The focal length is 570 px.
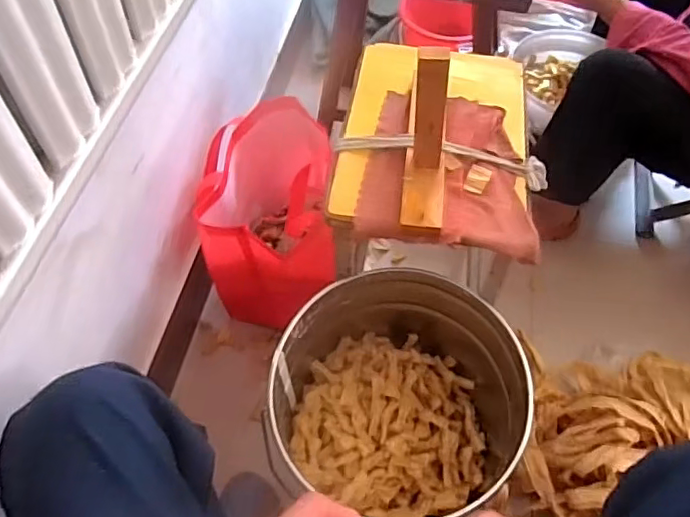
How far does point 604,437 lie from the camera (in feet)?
2.566

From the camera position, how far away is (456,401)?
2.797 feet

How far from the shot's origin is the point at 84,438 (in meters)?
0.489

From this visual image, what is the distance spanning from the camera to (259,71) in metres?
1.157

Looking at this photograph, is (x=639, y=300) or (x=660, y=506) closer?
(x=660, y=506)

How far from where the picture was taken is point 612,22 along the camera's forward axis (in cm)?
81.6

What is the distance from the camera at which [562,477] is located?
31.65 inches

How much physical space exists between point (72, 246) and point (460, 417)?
561 mm

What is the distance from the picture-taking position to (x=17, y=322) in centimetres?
58.0

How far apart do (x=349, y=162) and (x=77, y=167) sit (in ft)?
0.935

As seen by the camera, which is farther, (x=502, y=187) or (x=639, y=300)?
(x=639, y=300)

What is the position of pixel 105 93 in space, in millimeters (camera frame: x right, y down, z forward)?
(-242, -171, 600)

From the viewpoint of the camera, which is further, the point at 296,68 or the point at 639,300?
the point at 296,68

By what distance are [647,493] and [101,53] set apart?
0.656m

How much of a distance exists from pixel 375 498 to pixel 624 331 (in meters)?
0.681

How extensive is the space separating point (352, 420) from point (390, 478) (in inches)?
3.42

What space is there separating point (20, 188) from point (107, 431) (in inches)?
8.46

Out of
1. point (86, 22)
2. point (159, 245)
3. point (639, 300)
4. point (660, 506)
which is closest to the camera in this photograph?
point (660, 506)

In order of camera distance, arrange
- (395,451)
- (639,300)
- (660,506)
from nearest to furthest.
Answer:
(660,506), (395,451), (639,300)

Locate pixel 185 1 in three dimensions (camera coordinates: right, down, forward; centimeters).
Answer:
(-19.8, -32.6, 72.0)

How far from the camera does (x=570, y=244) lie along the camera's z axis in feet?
3.874

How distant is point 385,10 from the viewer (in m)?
1.406

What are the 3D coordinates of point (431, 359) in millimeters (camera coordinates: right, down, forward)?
(131, 148, 838)
